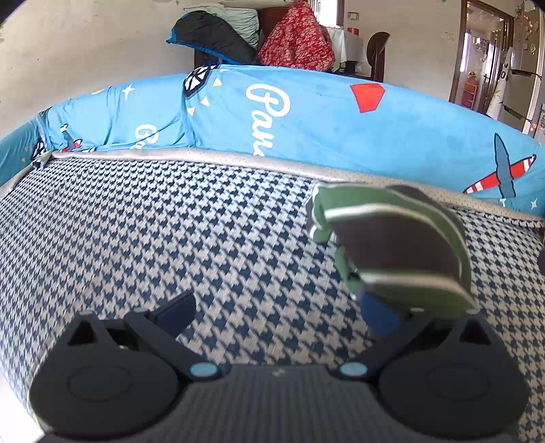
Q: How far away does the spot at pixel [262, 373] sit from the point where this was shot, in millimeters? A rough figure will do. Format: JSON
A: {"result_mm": 58}
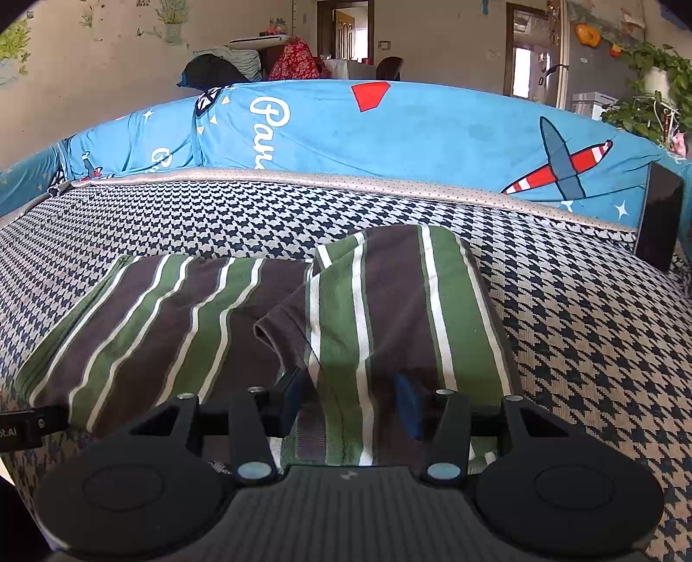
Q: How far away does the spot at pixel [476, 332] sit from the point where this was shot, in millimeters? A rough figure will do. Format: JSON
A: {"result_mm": 170}
